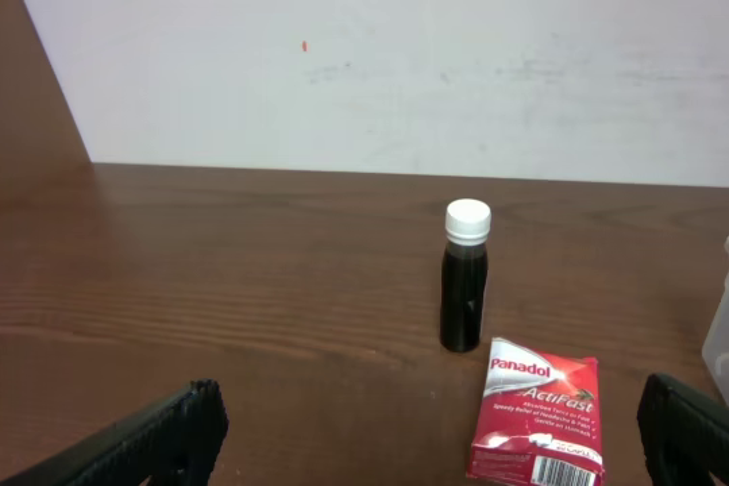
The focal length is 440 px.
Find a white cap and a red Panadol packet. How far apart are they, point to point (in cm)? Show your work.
White cap: pixel (467, 213), depth ≈ 28.7 cm
Red Panadol packet: pixel (536, 443), depth ≈ 23.2 cm
Gap in the image plane ≈ 13.0 cm
Depth gap = 28.7 - 23.2 = 5.5 cm
Distance = √(gap in the image plane² + depth gap²) = √(13.0² + 5.5²) = 14.1 cm
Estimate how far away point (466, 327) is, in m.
0.321
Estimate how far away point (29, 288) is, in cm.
40.0
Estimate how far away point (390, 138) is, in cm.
59.3
